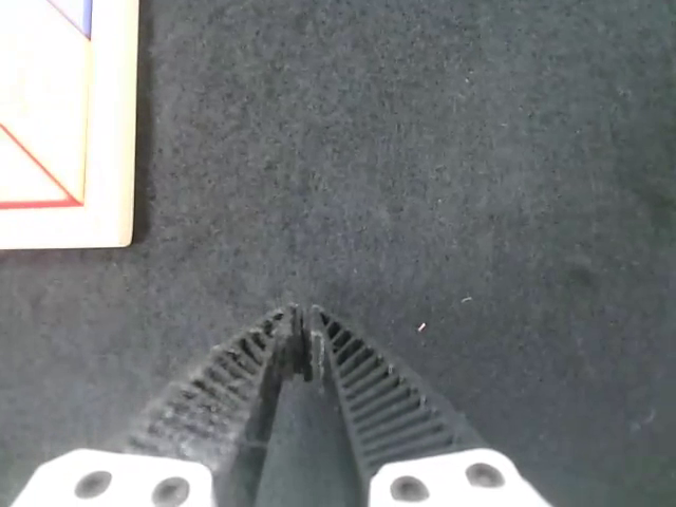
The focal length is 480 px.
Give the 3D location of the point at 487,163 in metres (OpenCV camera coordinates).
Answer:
(0.045, -0.024, 0.140)

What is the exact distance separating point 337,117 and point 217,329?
0.071 metres

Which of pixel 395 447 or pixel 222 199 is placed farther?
pixel 222 199

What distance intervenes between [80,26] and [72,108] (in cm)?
2.5

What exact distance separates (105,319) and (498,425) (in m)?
0.115

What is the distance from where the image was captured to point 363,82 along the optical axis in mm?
143

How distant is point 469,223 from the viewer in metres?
0.138

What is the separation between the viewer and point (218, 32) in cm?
14.7

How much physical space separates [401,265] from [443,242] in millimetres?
14

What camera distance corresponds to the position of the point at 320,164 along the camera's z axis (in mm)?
142

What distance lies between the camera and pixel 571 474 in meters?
0.130

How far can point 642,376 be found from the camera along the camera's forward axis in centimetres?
13.2

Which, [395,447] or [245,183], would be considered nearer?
[395,447]

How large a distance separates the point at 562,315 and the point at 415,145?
0.063 metres

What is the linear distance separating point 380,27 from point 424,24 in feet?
0.042

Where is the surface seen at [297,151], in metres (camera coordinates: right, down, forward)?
(-0.010, -0.028, 0.142)

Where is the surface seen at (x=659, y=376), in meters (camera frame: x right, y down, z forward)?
(0.090, 0.036, 0.132)

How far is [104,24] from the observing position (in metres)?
0.145

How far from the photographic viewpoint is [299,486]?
12.9 cm

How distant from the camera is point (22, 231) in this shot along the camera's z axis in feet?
0.463
